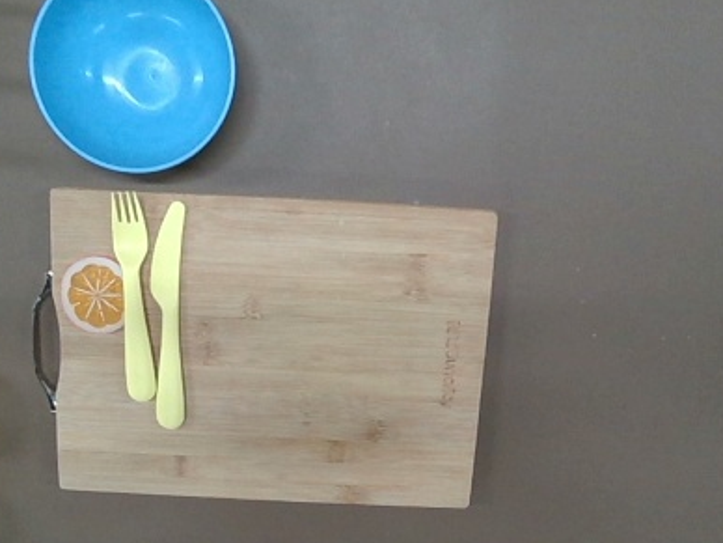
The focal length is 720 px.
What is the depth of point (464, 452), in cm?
57.1
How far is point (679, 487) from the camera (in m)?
0.594
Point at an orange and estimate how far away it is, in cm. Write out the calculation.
Pixel: (92, 286)
Edge pixels: (92, 256), (92, 331)
Size in pixels = 331 - 256 = 75 px
Physical size: about 5.6 cm
Depth = focal length * physical size / size in pixels = 720 * 5.6 / 75 = 53.8 cm
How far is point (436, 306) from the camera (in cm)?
54.7
